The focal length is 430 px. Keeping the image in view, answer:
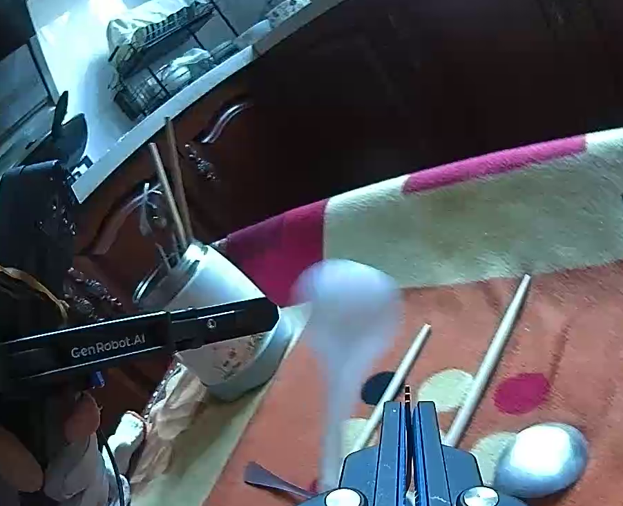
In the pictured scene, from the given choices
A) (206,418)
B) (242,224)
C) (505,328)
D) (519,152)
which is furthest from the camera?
(242,224)

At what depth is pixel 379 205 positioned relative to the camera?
381 millimetres

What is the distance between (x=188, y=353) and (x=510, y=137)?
90.7 centimetres

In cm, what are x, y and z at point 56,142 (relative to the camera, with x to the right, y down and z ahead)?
(-64.9, -28.9, 90.6)

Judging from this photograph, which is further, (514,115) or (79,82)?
(79,82)

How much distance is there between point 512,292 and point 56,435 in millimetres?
286

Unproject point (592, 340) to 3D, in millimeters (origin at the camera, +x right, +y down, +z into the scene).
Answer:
(158, 47, 200)

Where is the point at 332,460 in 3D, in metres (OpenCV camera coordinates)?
(0.010, 0.136, 0.259)

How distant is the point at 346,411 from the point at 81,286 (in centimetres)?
75.1

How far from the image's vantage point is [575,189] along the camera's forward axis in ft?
0.82

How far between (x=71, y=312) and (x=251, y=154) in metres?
0.62

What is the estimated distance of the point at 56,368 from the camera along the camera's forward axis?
0.464ft

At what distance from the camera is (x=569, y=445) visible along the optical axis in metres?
0.16

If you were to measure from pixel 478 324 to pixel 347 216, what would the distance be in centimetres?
18.2

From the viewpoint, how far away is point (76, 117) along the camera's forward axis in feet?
3.21

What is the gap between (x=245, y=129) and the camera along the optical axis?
3.749 feet

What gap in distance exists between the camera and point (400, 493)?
77 mm

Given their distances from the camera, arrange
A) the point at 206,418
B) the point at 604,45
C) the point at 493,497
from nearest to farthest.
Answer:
the point at 493,497
the point at 206,418
the point at 604,45

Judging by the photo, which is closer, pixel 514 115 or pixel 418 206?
pixel 418 206

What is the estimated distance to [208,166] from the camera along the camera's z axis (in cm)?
105.8

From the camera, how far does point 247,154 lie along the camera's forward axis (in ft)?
3.75

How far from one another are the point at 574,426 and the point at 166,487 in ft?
1.16

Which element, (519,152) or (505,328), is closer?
(505,328)
